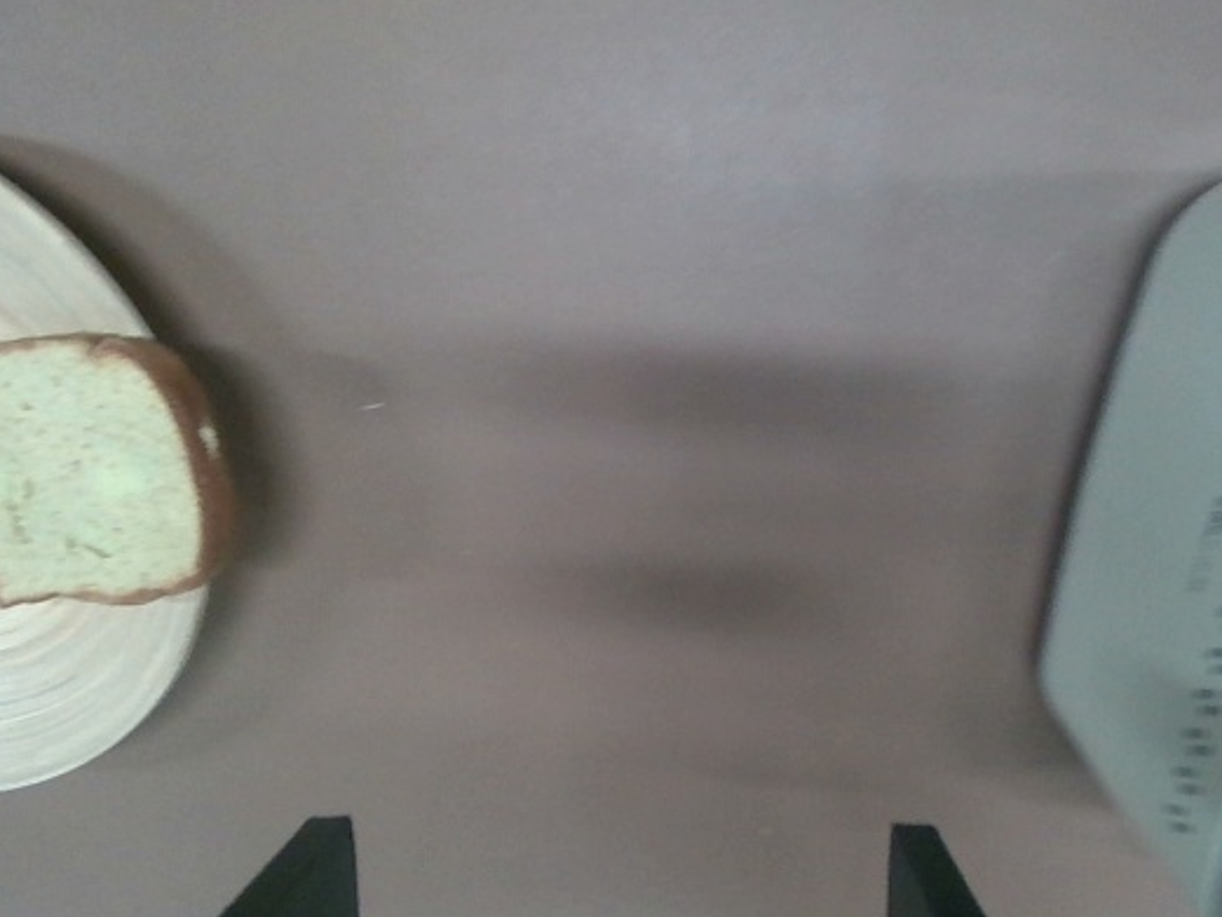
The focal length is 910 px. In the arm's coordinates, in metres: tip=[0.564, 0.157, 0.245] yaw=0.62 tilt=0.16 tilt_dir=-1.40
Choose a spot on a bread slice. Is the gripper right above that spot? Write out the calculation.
Bread slice: pixel (78, 439)
Going straight down, the gripper lands at: (700, 502)
Offset right in the picture: about -0.243 m
Offset up in the picture: about 0.040 m
Picture right, in the arm's axes = (cos(yaw), sin(yaw)) = (cos(0.62), sin(0.62)) = (0.814, 0.581)
Picture up, in the arm's axes = (-sin(yaw), cos(yaw)) = (-0.581, 0.814)
Move = offset right * picture right + offset up * picture up = -0.243 * (0.814, 0.581) + 0.040 * (-0.581, 0.814) = (-0.221, -0.109) m
Target = tip + move = (0.564, 0.157) + (-0.221, -0.109) = (0.343, 0.048) m
Length of the move = sqrt((-0.221)^2 + (-0.109)^2) = 0.246 m
Lined up (within 0.02 m)? 0.246 >= 0.02, so no
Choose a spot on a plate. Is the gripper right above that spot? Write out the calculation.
Plate: pixel (45, 685)
Going straight down, the gripper lands at: (700, 502)
Offset right in the picture: about -0.309 m
Offset up in the picture: about -0.083 m
Picture right, in the arm's axes = (cos(yaw), sin(yaw)) = (cos(0.62), sin(0.62)) = (0.814, 0.581)
Picture up, in the arm's axes = (-sin(yaw), cos(yaw)) = (-0.581, 0.814)
Move = offset right * picture right + offset up * picture up = -0.309 * (0.814, 0.581) + (-0.083) * (-0.581, 0.814) = (-0.203, -0.247) m
Target = tip + move = (0.564, 0.157) + (-0.203, -0.247) = (0.361, -0.090) m
Length of the move = sqrt((-0.203)^2 + (-0.247)^2) = 0.320 m
Lined up (within 0.02 m)? 0.320 >= 0.02, so no
